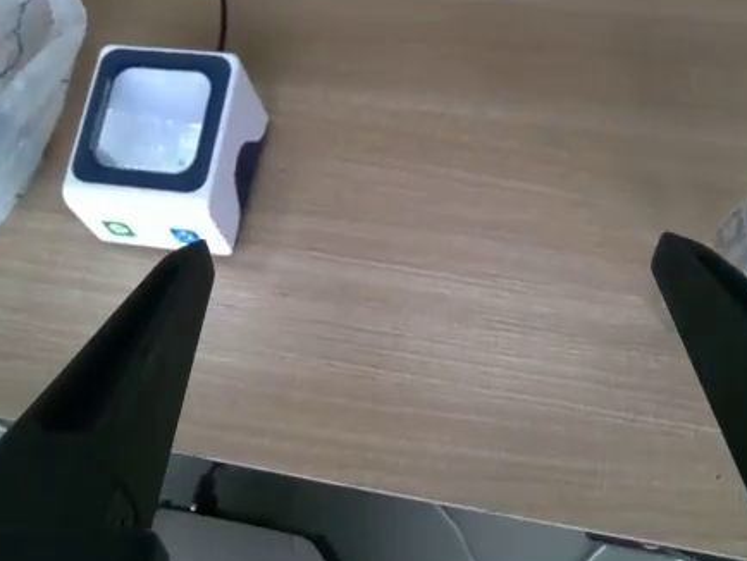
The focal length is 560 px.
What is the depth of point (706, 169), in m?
0.376
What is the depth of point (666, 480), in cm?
30.6
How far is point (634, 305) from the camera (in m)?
0.343
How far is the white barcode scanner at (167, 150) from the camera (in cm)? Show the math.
Actual span ~ 12.7 cm
Opposite edges: (141, 245), (195, 51)
Span in the image = sqrt((195 - 141)**2 + (245 - 51)**2) = 201 px
Depth = focal length * actual span / span in the image = 560 * 12.7 / 201 = 35.4 cm
